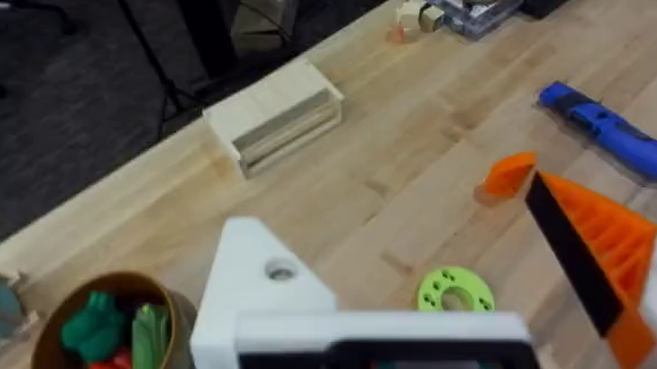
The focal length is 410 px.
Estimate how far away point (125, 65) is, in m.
2.031
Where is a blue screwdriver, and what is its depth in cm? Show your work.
Pixel: (639, 151)
Endpoints: (605, 148), (624, 119)
Size in pixels = √((624 − 605)² + (148 − 119)²) = 35 px
Actual size ≈ 4.8 cm
Depth = focal length × actual size / size in pixels = 410 × 4.8 / 35 = 56.2 cm
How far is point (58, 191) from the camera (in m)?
1.639
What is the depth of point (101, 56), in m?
2.076
